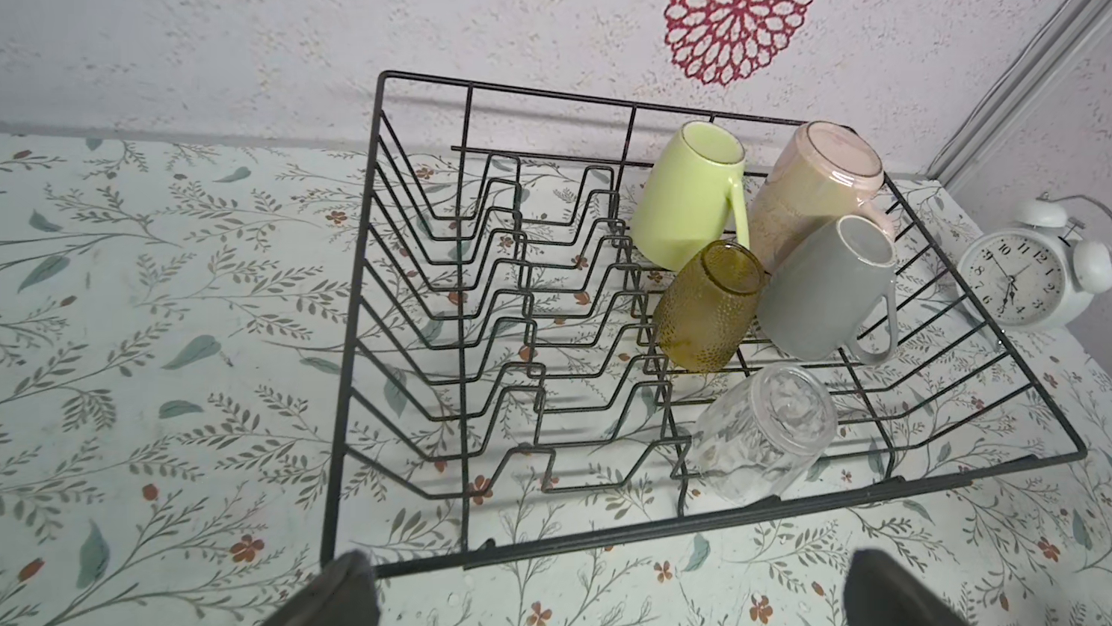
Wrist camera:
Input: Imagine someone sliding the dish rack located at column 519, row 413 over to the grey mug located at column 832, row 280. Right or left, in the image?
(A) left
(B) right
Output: B
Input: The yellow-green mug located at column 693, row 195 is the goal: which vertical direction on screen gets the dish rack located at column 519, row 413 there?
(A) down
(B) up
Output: B
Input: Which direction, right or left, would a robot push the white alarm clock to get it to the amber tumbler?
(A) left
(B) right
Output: A
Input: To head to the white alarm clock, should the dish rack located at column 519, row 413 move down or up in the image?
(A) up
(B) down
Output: A
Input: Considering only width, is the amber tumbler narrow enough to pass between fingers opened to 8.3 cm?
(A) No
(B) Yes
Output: B
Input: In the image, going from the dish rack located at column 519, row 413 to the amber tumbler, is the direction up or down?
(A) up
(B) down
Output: A
